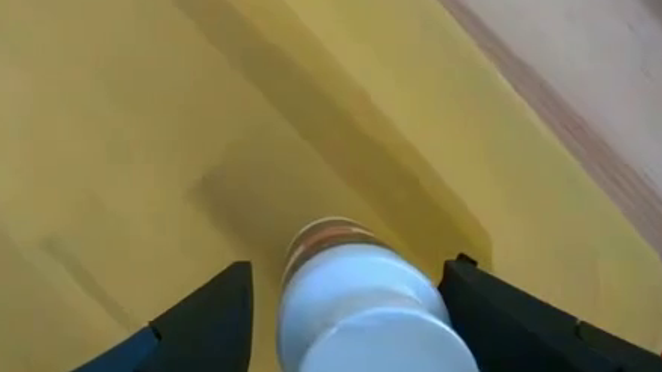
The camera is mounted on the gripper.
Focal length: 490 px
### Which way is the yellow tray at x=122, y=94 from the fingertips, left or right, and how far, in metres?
Roughly 0.073 metres to the left for the yellow tray at x=122, y=94.

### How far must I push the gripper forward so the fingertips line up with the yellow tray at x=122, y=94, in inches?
Looks like 2.8 inches.

